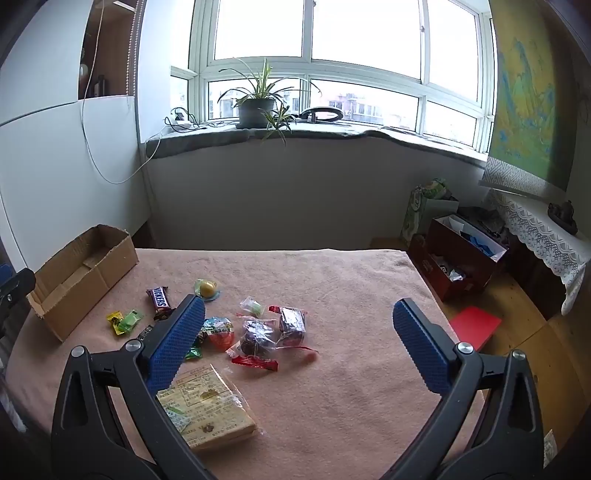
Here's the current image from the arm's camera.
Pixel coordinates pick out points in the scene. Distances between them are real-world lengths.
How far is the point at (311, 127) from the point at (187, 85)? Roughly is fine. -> ~992mm
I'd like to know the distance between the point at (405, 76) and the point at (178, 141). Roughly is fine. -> ~1564mm
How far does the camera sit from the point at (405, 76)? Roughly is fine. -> ~1236mm
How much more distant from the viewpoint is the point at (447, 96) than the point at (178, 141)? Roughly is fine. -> ~555mm
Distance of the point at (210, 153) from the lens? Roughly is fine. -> ~731mm
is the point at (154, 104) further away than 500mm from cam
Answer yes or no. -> yes
